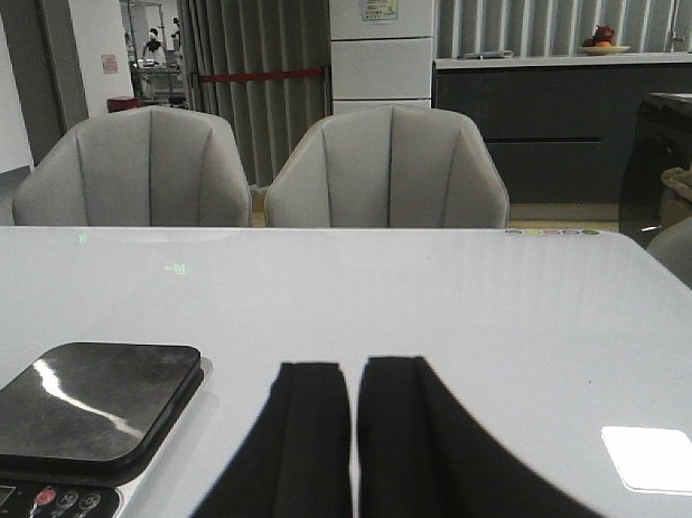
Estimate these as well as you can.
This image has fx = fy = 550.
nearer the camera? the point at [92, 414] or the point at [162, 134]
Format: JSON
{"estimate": "point at [92, 414]"}
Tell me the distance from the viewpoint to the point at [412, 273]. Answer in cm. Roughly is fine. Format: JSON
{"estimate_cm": 71}
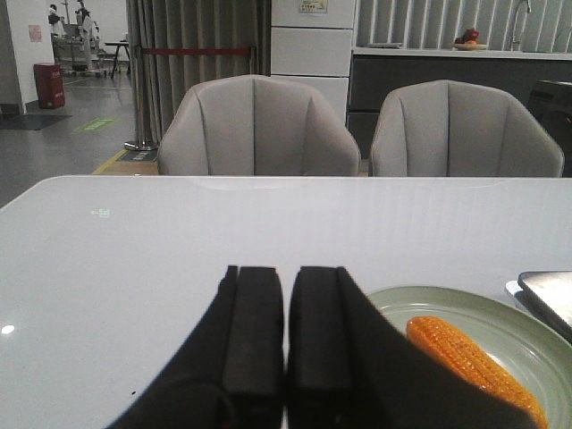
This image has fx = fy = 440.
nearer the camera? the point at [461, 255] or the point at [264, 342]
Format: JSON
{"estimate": "point at [264, 342]"}
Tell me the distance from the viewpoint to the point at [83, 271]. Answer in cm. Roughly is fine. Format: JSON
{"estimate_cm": 52}
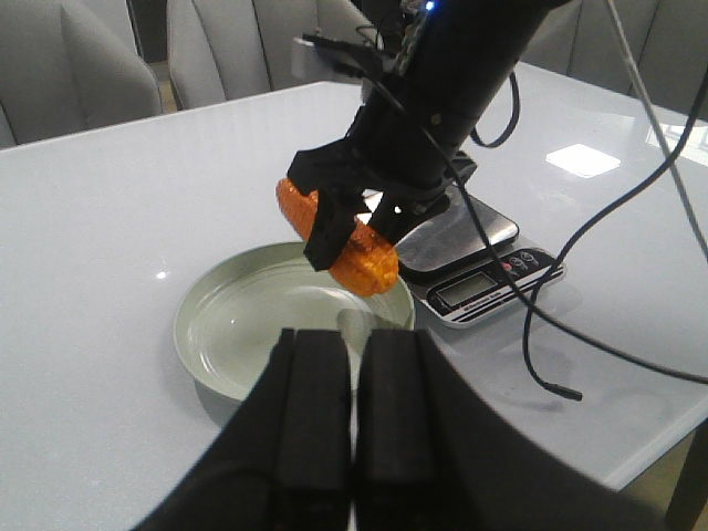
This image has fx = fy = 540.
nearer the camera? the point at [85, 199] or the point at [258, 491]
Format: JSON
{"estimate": "point at [258, 491]"}
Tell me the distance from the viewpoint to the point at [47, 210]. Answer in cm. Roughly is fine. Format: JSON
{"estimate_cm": 64}
